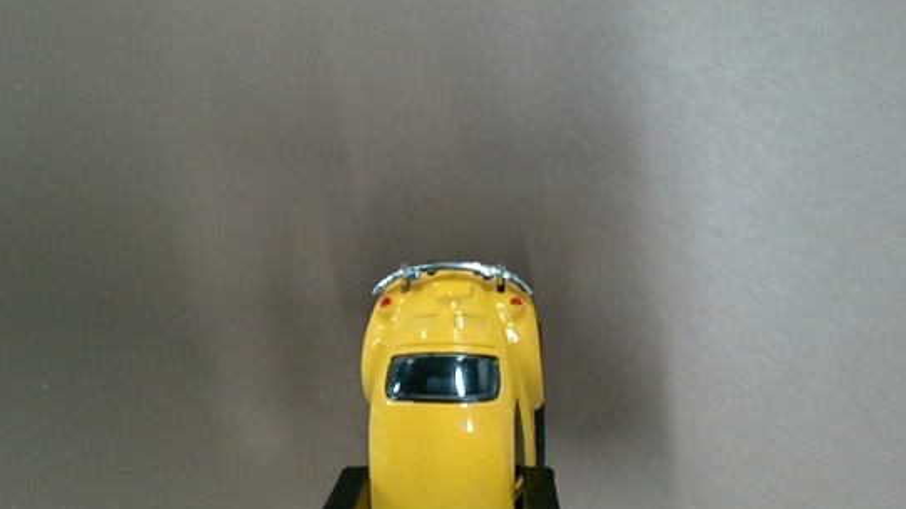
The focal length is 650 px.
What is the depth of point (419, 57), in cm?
17.2
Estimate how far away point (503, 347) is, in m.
0.151
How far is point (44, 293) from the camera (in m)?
0.199
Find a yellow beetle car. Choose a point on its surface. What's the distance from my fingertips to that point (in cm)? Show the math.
Where the fingertips would meet: pixel (445, 503), depth ≈ 16.4 cm
Yellow beetle car: pixel (453, 385), depth ≈ 14.6 cm
Ahead = object depth − fingertip depth = 14.6 − 16.4 = -1.8 cm
Right of the fingertips ≈ 0.3 cm
Down from the fingertips ≈ -3.4 cm
Total distance = √(ahead² + right² + down²) = √((-1.8)² + 0.3² + (-3.4)²) = 3.9 cm
